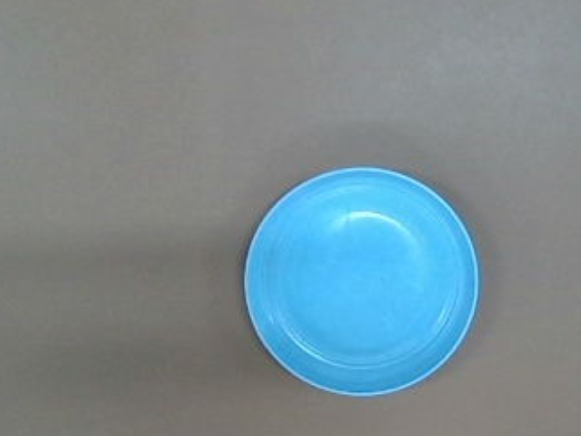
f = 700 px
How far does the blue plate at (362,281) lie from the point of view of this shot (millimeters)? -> 609
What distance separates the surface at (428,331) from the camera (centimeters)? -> 60.4
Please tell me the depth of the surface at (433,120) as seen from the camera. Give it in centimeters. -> 59.1
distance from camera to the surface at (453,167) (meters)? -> 0.594
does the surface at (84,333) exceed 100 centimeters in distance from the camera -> No.
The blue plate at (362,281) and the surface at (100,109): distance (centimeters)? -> 26.8
